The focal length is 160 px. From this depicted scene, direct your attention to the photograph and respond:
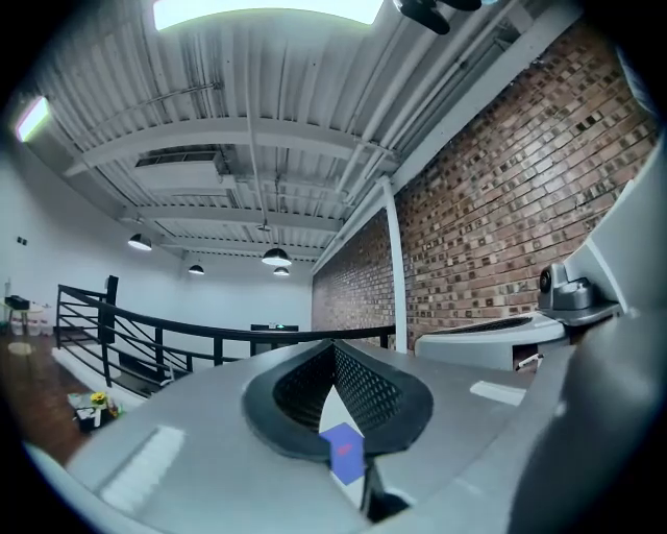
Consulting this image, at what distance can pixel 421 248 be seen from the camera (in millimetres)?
1249

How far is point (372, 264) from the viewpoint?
2.054 metres

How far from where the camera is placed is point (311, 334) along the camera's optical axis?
3.862ft

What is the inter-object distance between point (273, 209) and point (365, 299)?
7.991 ft

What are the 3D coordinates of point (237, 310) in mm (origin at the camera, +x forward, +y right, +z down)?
(4849, -3338, 1596)

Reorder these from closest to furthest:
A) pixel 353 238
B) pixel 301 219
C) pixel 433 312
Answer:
pixel 433 312, pixel 353 238, pixel 301 219

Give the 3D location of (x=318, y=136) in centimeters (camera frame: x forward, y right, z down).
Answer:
(132.2, -15.4, -128.4)

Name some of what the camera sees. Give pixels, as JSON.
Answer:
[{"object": "notebook", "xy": [344, 455]}]

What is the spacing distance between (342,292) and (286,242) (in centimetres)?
256.4

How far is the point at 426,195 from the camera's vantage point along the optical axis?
119.3 centimetres

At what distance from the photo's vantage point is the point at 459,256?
902 millimetres

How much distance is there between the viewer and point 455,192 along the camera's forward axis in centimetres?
91.2

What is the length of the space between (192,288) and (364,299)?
5.946 metres

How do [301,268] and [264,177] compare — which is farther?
[301,268]

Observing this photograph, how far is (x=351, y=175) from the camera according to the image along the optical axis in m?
2.044

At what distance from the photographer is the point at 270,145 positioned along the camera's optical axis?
129.2 cm

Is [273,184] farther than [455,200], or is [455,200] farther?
[273,184]

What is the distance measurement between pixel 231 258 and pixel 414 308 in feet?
19.019
